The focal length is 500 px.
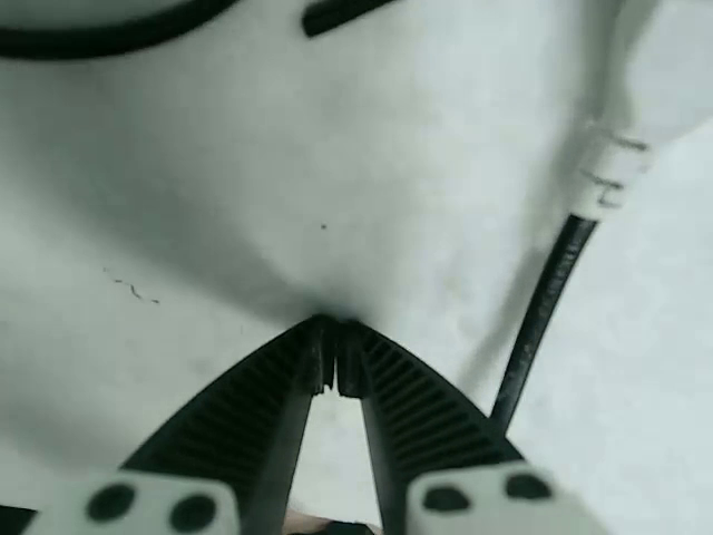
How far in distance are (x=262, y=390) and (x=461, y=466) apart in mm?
42

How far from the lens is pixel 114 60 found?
120 mm

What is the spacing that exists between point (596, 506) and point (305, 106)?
216 mm

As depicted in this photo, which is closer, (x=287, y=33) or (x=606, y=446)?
(x=287, y=33)

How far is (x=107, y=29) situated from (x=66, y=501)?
9.8 centimetres

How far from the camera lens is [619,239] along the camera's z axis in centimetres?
14.0

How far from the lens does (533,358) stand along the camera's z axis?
161 mm

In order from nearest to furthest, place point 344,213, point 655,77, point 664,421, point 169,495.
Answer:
point 169,495 → point 655,77 → point 344,213 → point 664,421

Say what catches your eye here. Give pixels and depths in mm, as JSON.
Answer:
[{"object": "white plug", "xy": [642, 105], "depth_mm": 111}]

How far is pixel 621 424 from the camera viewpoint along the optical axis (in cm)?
18.9

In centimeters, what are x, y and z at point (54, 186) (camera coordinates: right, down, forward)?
(-8.3, -2.1, 14.2)

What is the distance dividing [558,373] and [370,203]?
0.094 metres

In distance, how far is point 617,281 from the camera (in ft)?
0.489

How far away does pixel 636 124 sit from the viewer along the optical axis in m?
0.114

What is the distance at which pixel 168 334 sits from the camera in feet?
0.566

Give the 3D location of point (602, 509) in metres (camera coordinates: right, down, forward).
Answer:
(0.113, 0.112, 0.228)

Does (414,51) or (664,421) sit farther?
(664,421)

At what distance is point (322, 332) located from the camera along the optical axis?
136mm
